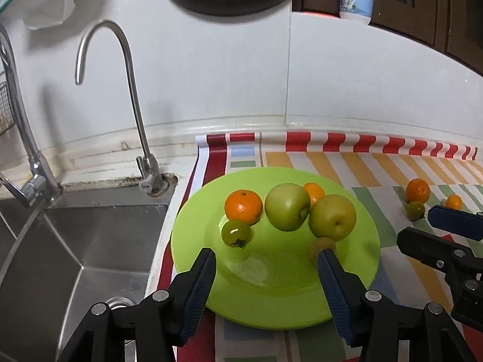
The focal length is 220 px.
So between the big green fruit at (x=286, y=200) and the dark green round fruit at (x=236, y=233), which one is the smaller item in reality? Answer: The dark green round fruit.
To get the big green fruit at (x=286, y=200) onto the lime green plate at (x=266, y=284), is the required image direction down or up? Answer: Down.
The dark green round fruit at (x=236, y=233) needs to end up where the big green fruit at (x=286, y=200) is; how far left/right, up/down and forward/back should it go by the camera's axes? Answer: Right: 0.050 meters, then up: 0.032 meters, then forward: 0.014 meters.
